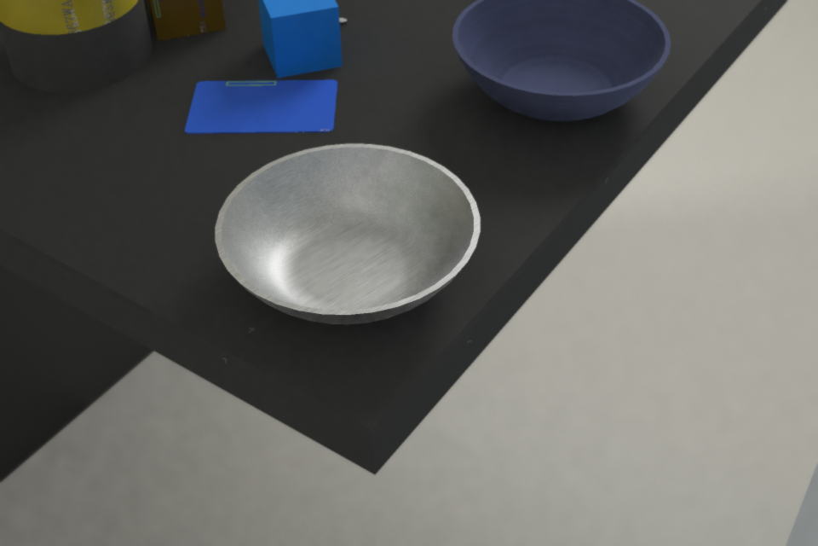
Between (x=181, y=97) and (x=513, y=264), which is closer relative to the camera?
(x=513, y=264)

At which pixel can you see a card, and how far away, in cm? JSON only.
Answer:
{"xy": [262, 107], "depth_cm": 65.2}

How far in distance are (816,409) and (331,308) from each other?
4.319 ft

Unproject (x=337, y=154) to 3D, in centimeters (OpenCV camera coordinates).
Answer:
(-3.7, -6.1, 56.8)

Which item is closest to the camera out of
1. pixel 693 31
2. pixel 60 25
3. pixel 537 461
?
pixel 60 25

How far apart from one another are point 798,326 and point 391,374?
56.53 inches

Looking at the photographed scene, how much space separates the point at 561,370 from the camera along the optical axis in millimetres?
1716

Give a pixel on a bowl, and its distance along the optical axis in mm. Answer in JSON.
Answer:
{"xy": [348, 232], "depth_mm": 562}

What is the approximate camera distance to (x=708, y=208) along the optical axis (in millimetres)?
2003

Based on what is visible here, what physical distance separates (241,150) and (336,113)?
6.3 centimetres

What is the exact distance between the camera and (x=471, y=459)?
1591mm

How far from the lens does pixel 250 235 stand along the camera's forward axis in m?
0.541

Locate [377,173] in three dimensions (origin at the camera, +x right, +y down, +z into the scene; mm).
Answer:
(-16, -51, 569)

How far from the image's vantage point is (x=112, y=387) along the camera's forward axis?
5.586ft

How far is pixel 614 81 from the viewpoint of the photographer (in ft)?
2.158

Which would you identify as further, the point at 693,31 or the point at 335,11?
the point at 693,31

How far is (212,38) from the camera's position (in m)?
0.712

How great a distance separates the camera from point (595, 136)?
627 mm

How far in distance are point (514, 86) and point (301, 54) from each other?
0.148m
